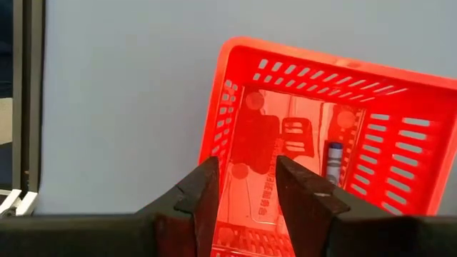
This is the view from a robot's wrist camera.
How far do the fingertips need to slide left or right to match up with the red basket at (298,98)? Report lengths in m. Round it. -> 0.04 meters right
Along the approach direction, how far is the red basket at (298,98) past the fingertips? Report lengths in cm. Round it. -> Roughly 6 centimeters
